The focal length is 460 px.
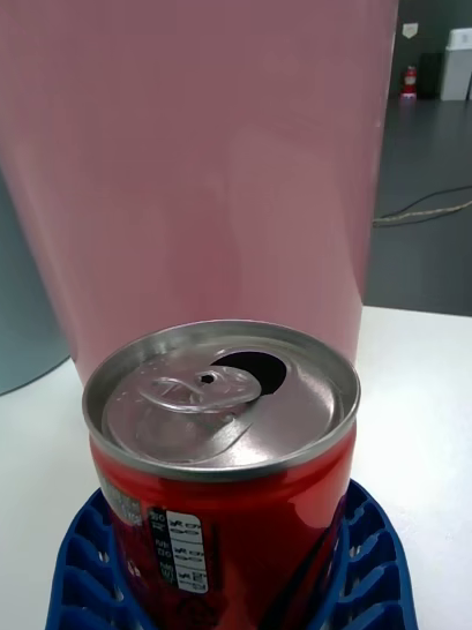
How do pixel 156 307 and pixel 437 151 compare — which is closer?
pixel 156 307

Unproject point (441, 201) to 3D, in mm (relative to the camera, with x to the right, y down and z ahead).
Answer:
(1317, -729, 2940)

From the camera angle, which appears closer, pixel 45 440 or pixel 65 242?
pixel 65 242

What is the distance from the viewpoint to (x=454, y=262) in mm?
2257

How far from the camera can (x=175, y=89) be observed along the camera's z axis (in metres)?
0.116

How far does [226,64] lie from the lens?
0.115 metres

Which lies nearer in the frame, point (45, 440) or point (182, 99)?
point (182, 99)

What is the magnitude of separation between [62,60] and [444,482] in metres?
0.210

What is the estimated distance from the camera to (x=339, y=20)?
123 mm

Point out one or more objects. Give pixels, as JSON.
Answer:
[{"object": "can", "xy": [226, 469]}]

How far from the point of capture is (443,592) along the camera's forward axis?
6.22 inches

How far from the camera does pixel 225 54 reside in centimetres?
11.4

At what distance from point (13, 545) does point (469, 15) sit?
670.3 centimetres

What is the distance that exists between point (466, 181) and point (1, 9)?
11.769ft

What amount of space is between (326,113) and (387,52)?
0.039 meters

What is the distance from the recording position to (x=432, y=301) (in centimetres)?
196.8

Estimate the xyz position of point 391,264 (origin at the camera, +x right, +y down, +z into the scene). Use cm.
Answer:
(77.5, -24.9, 227.7)

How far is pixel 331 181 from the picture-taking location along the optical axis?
14.9cm
